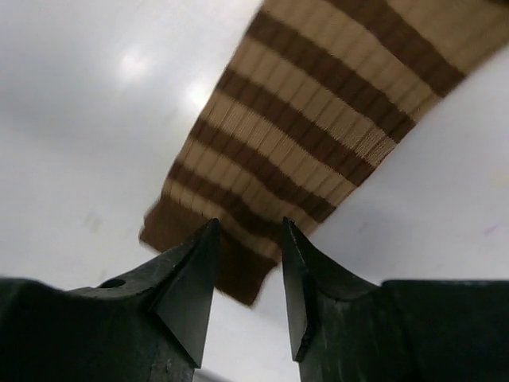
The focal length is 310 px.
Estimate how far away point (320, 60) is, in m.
0.120
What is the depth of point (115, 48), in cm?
13.5
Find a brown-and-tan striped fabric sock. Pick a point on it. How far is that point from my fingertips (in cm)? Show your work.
Where the fingertips would meet: at (249, 228), depth ≈ 14.9 cm
Brown-and-tan striped fabric sock: at (328, 81), depth ≈ 12.2 cm
Ahead = object depth - fingertip depth = 12.2 - 14.9 = -2.7 cm
Right of the fingertips ≈ 3.2 cm
Down from the fingertips ≈ -6.1 cm
Distance = √(ahead² + right² + down²) = √((-2.7)² + 3.2² + (-6.1)²) = 7.4 cm
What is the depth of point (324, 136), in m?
0.132
